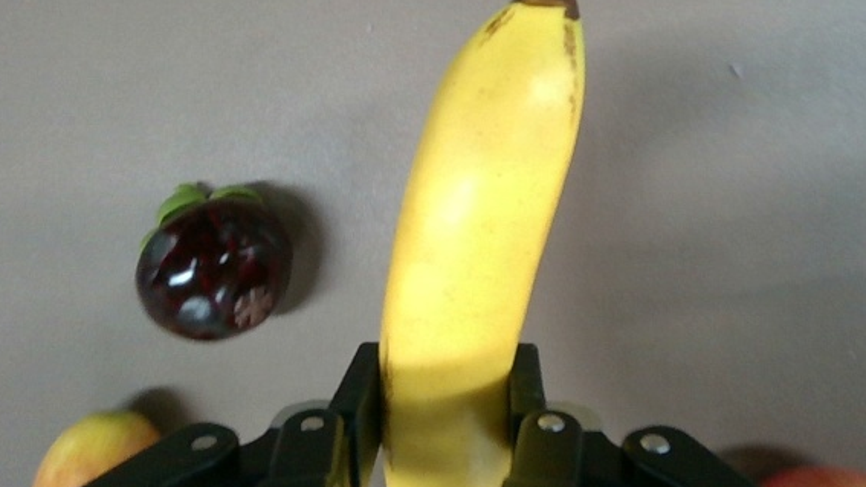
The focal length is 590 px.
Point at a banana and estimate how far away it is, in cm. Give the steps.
Location: (503, 121)
Edge pixels: (394, 240), (536, 269)
Size in pixels = sqrt((536 - 394)^2 + (269 - 240)^2) = 145 px
Actual size ≈ 3.4 cm
Distance = focal length * actual size / size in pixels = 590 * 3.4 / 145 = 13.8 cm
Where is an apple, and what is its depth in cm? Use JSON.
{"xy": [100, 441], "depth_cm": 25.0}
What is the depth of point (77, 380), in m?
0.289
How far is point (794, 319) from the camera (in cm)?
25.8
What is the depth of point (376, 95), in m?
0.269
